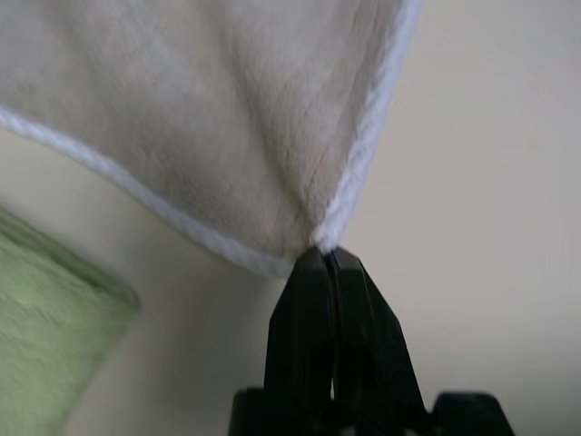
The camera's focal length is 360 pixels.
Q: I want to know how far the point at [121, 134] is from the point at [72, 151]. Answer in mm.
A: 31 millimetres
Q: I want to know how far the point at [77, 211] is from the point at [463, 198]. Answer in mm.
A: 206 millimetres
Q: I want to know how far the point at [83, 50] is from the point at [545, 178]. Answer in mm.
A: 247 millimetres
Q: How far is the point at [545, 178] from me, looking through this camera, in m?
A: 0.203 metres
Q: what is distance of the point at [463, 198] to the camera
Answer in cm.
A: 19.9 centimetres
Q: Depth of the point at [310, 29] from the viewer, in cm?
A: 16.0 centimetres
